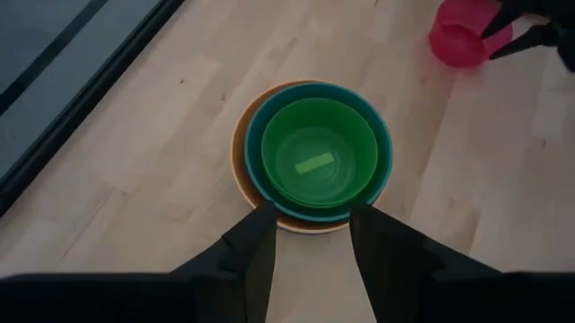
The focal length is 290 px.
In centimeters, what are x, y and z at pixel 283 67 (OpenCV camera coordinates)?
(-1.0, -15.5, 46.7)

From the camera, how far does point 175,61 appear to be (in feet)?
1.520

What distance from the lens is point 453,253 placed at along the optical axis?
68 mm

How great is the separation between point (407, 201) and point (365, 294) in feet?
0.446

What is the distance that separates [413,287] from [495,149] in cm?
46.4

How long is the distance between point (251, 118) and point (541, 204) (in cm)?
41.9

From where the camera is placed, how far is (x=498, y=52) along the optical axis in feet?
1.317

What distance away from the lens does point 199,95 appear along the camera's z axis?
0.443 m

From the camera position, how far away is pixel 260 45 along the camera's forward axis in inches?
18.92

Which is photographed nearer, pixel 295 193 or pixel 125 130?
pixel 295 193

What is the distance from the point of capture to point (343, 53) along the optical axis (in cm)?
48.1

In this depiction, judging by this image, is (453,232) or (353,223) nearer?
(353,223)

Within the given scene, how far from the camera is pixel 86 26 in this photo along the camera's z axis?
54.11 inches

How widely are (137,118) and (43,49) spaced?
1.355 m

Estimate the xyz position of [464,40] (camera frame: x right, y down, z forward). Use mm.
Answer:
(276, -194, 453)

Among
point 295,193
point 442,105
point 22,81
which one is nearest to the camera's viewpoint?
point 295,193

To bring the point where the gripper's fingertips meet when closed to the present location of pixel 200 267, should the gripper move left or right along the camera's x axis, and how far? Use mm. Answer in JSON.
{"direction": "left", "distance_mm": 29}

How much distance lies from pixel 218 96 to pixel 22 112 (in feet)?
4.212

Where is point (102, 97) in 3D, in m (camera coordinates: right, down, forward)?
(-0.282, -0.101, 0.435)

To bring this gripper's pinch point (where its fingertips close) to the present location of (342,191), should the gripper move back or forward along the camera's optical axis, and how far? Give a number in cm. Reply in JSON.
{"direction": "forward", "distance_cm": 20.8}

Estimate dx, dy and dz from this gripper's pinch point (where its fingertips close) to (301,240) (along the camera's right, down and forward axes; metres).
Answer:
(0.005, 0.079, 0.266)

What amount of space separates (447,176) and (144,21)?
52.8 centimetres

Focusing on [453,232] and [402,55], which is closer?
[453,232]

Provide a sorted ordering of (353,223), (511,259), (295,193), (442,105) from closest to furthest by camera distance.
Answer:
(353,223)
(295,193)
(511,259)
(442,105)

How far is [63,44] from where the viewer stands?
1.337 m

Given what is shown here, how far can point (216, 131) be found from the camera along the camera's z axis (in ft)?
1.390

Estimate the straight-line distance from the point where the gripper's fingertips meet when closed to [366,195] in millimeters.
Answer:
193
